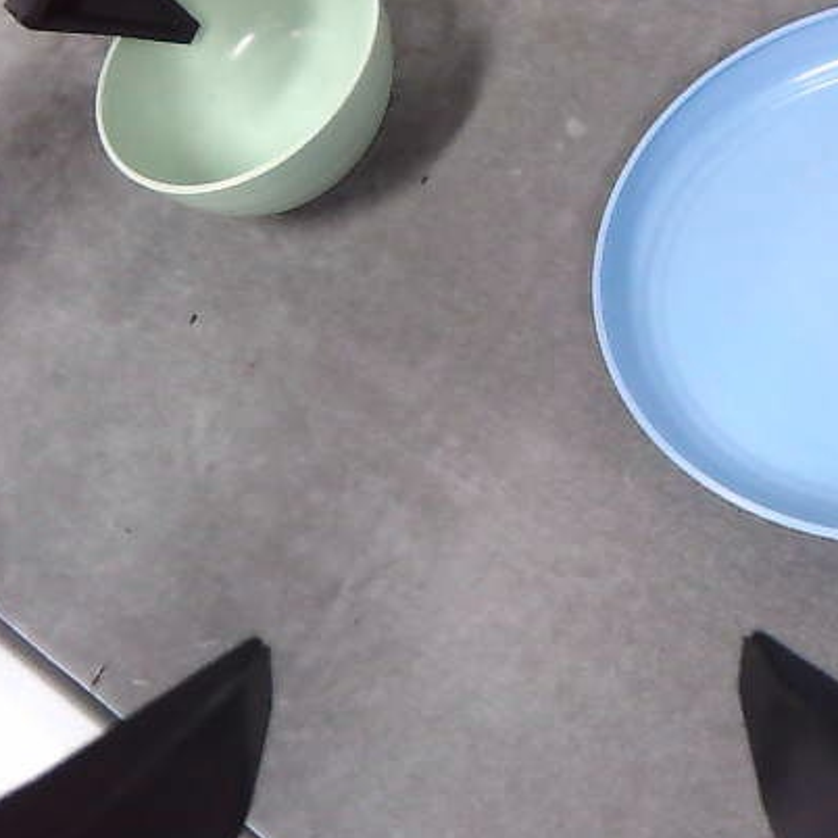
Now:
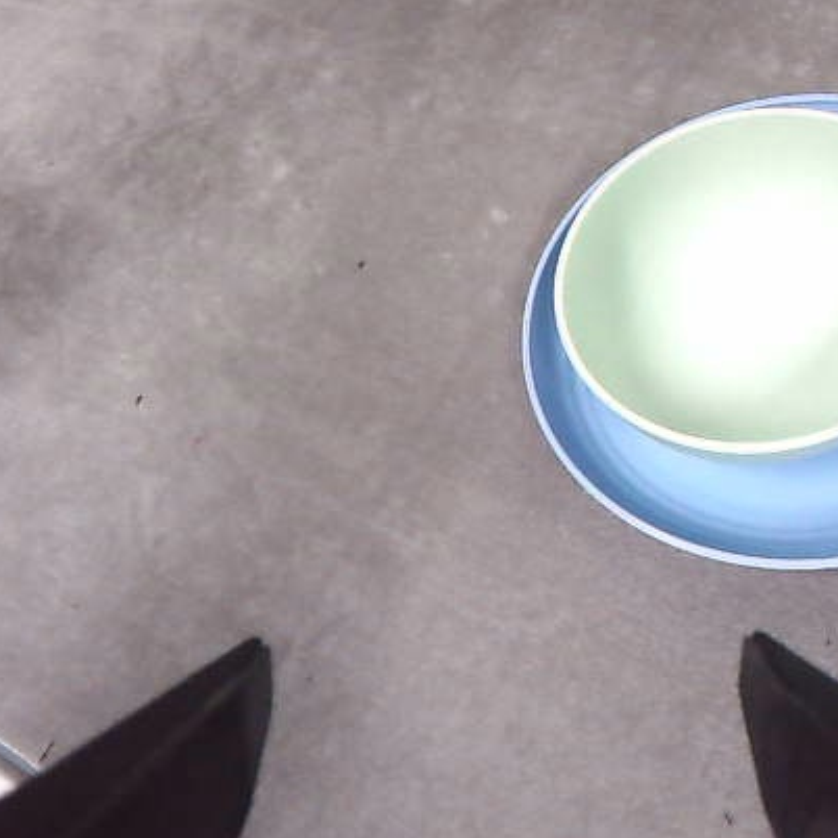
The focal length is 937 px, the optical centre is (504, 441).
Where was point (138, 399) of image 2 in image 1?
[193, 318]
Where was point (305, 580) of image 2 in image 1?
[356, 519]
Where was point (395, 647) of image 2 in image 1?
[445, 595]
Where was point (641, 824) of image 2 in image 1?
[695, 802]
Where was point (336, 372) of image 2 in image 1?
[395, 298]
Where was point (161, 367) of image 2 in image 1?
[216, 286]
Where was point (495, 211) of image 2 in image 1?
[571, 123]
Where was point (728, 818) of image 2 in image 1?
hidden
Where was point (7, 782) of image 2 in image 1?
[60, 703]
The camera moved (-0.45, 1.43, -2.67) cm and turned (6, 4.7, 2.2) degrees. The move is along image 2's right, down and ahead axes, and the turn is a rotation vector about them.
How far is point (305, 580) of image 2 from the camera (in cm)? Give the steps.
In image 1: (356, 519)
Lens distortion: small
With the camera's turn undone = (356, 519) rotated by (-6, -4.7, -2.2) degrees = (278, 629)
Parallax in y = 629 − 580 = 49 px
Pixels from centre = 629 − 441 = 188 px
Depth = (focal length × move down − pixels from centre × move ahead) ÷ parallax = (937 × 1.43 − 188 × (-2.67)) ÷ 49 = (1339.91 − (-501.96)) ÷ 49 = 1841.87 ÷ 49 = 37.6 cm
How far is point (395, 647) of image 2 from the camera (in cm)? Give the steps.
In image 1: (445, 595)
Lens distortion: small
With the camera's turn undone = (445, 595) rotated by (-6, -4.7, -2.2) degrees = (373, 703)
Parallax in y = 703 − 647 = 56 px
Pixels from centre = 703 − 441 = 262 px
Depth = (focal length × move down − pixels from centre × move ahead) ÷ parallax = (937 × 1.43 − 262 × (-2.67)) ÷ 56 = (1339.91 − (-699.54)) ÷ 56 = 2039.45 ÷ 56 = 36.4 cm
